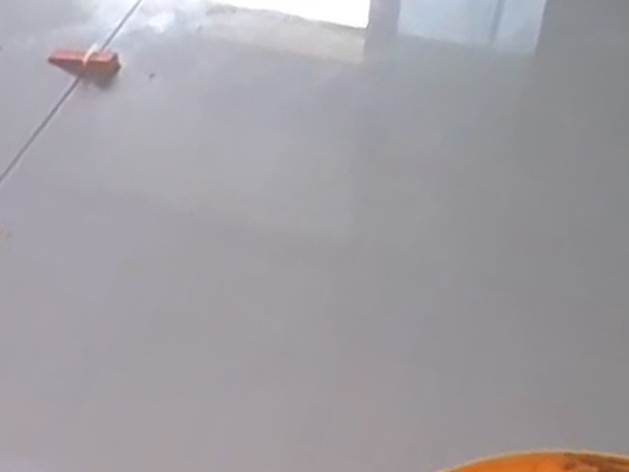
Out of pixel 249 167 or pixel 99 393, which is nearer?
pixel 99 393

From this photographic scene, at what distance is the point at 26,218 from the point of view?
868 mm

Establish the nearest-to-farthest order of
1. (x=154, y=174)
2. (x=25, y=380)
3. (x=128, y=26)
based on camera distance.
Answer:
(x=25, y=380)
(x=154, y=174)
(x=128, y=26)

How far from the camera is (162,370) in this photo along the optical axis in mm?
827

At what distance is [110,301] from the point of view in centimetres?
85.6

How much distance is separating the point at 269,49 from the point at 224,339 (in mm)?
323

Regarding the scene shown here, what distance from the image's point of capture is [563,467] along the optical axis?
41.2cm

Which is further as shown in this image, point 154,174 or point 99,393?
point 154,174

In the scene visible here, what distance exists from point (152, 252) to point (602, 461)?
55.5cm

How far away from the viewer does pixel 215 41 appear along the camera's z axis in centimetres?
103.4

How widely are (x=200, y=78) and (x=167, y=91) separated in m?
0.038

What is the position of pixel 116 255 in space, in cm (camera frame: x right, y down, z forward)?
(-17.5, 1.7, 88.3)

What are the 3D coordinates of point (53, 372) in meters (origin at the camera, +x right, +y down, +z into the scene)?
(-0.204, 0.106, 0.782)

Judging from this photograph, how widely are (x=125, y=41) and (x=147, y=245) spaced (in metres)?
0.254

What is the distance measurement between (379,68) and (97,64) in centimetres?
28.4

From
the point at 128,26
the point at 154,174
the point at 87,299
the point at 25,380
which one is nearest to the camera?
the point at 25,380

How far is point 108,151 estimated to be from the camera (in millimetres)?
934

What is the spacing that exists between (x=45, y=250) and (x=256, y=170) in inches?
8.43

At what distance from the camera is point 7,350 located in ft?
2.549

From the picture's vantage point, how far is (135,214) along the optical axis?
909 mm

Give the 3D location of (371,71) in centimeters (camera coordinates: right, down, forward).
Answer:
(5.6, -16.3, 100.4)

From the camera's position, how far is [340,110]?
98.0 centimetres
